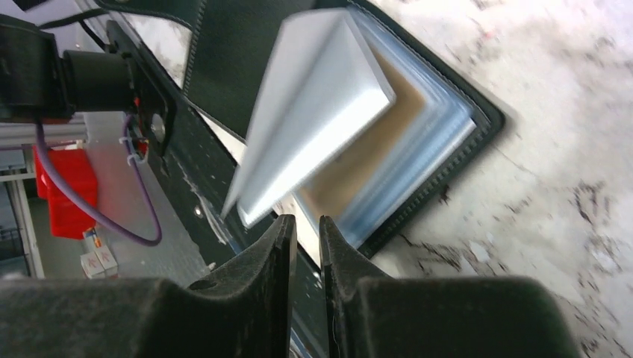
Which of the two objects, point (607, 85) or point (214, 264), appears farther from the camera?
point (214, 264)

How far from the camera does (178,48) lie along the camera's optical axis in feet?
0.940

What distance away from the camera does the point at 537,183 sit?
0.109m

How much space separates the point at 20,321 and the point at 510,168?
0.129 meters

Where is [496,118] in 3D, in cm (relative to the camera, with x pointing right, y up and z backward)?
(6.0, 2.1, -10.9)

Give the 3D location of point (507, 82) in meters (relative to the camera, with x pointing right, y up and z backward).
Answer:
(0.065, 0.034, -0.110)

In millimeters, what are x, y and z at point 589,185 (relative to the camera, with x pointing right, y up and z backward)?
(84, -1, -99)

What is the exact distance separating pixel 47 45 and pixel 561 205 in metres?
0.396

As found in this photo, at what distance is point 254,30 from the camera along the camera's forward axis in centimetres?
16.4

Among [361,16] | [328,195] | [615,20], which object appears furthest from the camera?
[328,195]

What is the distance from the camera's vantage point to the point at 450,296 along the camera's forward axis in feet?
0.105

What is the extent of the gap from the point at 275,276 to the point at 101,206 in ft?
2.276

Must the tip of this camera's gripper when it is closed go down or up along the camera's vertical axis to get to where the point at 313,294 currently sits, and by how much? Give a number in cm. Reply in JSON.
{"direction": "down", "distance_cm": 5.5}

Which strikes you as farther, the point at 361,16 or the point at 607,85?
the point at 361,16

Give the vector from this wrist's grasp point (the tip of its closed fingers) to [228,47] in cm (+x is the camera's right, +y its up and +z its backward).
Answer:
(-4.3, 9.1, -2.4)

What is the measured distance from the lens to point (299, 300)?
22.1 centimetres

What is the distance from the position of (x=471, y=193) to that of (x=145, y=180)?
39.7 centimetres

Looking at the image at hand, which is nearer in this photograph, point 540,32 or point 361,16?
point 540,32

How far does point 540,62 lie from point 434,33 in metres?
0.039

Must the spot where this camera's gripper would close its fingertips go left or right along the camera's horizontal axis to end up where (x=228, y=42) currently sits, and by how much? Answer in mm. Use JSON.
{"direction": "left", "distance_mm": 43}

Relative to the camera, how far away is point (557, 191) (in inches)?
4.15

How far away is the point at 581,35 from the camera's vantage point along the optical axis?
0.094m

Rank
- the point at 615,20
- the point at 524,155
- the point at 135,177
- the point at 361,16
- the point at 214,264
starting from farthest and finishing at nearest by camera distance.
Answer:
the point at 135,177
the point at 214,264
the point at 361,16
the point at 524,155
the point at 615,20

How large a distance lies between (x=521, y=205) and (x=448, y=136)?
0.035m

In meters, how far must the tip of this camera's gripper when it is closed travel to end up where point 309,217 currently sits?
0.039

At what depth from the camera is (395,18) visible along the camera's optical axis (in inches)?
5.31

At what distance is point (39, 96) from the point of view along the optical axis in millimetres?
280
